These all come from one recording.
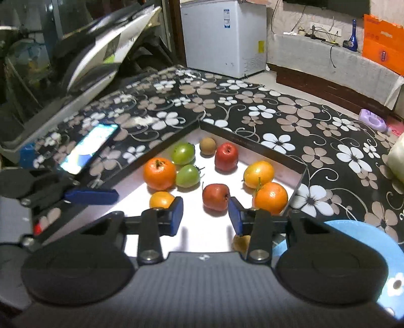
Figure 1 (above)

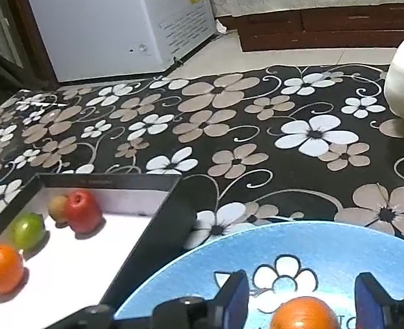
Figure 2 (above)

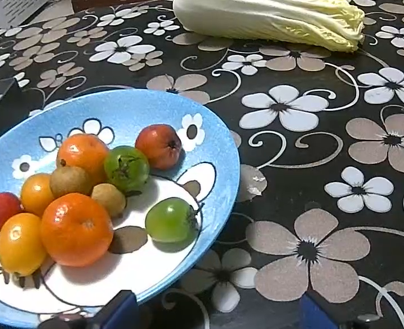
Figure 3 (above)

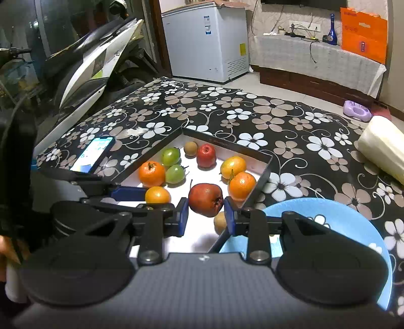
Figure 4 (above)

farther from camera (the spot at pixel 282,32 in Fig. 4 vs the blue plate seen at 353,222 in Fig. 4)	The spot at pixel 282,32 in Fig. 4.
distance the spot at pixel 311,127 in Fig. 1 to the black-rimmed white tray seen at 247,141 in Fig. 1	17.5 cm.
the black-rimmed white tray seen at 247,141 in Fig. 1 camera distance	23.9 cm.
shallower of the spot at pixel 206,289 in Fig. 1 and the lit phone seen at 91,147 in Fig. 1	The spot at pixel 206,289 in Fig. 1.
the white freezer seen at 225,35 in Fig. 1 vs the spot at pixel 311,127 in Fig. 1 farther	The white freezer seen at 225,35 in Fig. 1.
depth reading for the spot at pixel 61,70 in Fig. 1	76.5 cm.
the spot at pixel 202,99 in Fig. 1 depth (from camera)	43.7 cm.
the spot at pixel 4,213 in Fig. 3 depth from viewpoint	24.9 cm.
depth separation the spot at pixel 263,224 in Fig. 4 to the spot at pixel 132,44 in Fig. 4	95.9 cm.
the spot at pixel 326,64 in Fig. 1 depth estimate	118.3 cm.
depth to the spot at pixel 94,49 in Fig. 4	84.9 cm.
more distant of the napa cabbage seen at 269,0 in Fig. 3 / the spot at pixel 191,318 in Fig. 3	The napa cabbage seen at 269,0 in Fig. 3.
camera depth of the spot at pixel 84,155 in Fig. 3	27.1 cm.
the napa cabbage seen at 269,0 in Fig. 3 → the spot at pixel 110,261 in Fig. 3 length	29.7 cm.
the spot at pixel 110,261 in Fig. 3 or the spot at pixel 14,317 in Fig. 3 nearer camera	The spot at pixel 14,317 in Fig. 3.
